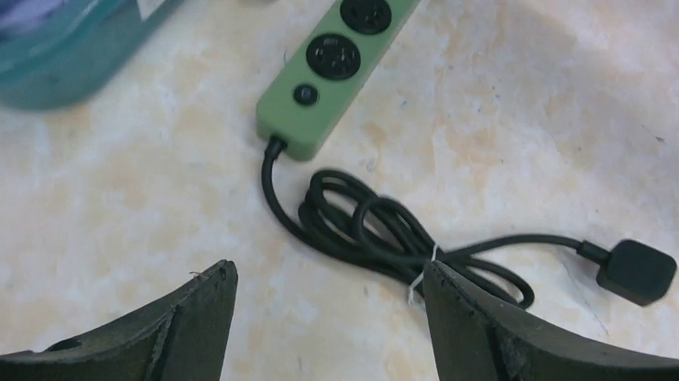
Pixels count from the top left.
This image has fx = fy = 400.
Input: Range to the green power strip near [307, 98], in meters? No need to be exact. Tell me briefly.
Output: The green power strip near [307, 98] lies at roughly 0.25 m from the camera.
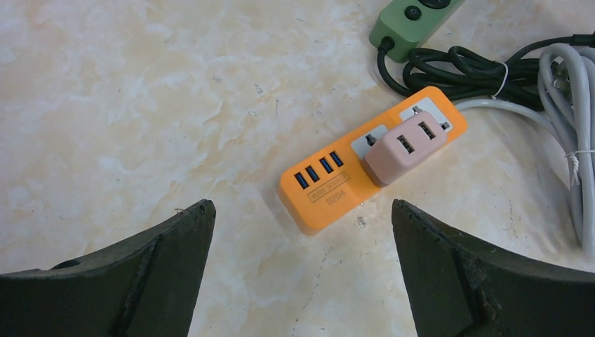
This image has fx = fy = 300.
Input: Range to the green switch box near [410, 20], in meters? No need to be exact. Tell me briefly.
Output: The green switch box near [410, 20] lies at roughly 0.28 m from the camera.
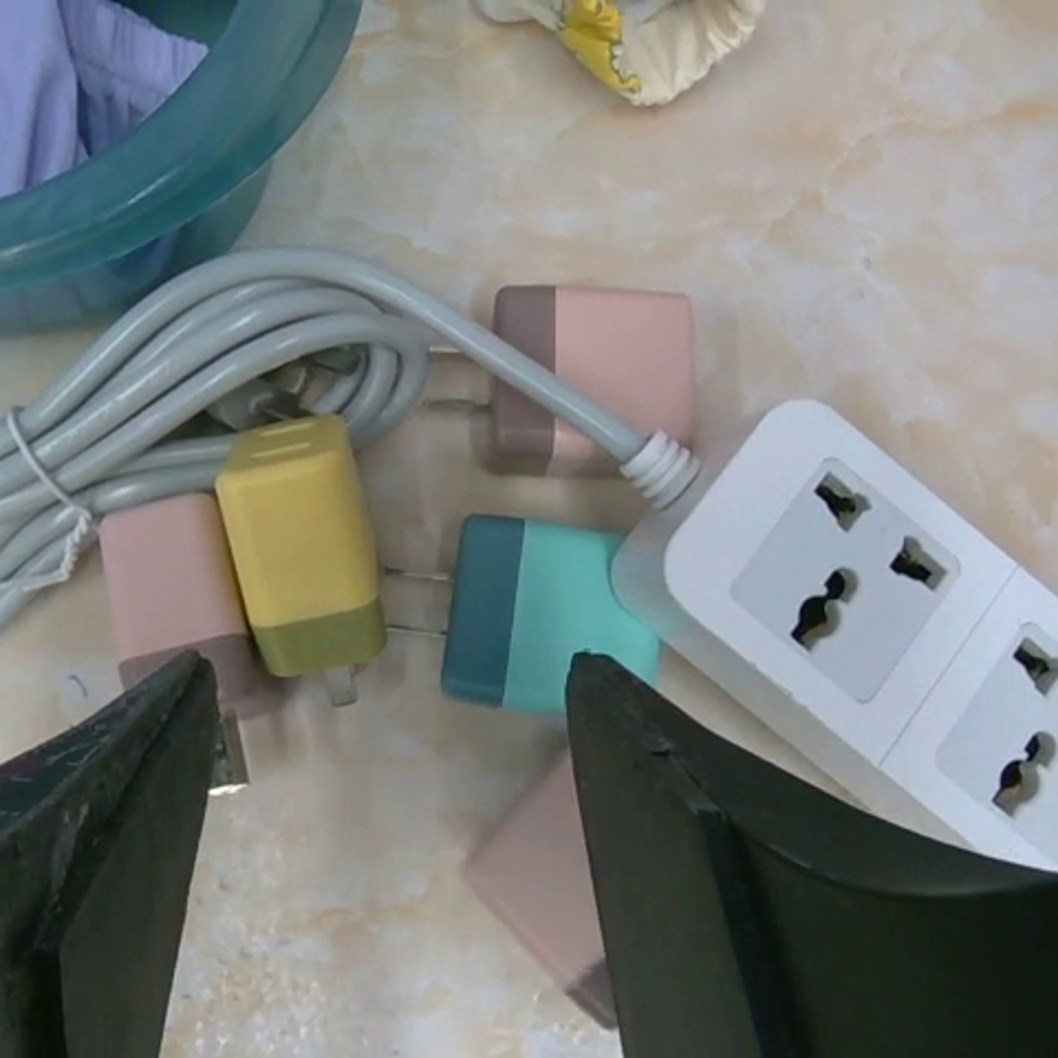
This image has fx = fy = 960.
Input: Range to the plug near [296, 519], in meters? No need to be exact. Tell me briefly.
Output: The plug near [296, 519] lies at roughly 0.19 m from the camera.
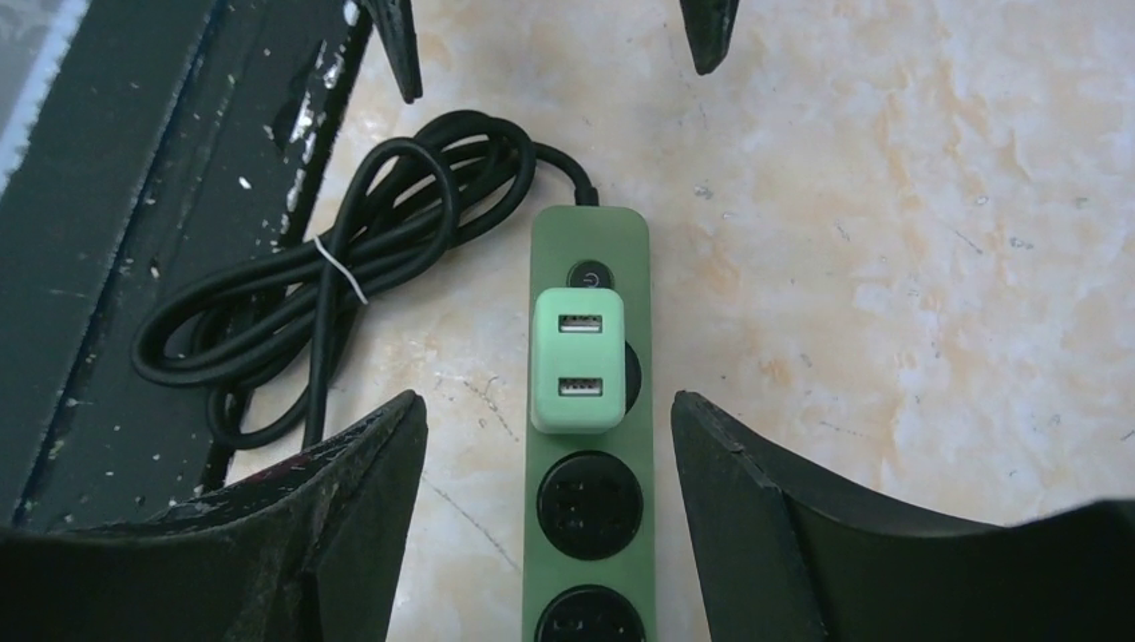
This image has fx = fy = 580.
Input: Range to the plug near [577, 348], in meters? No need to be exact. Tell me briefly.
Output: The plug near [577, 348] lies at roughly 0.16 m from the camera.
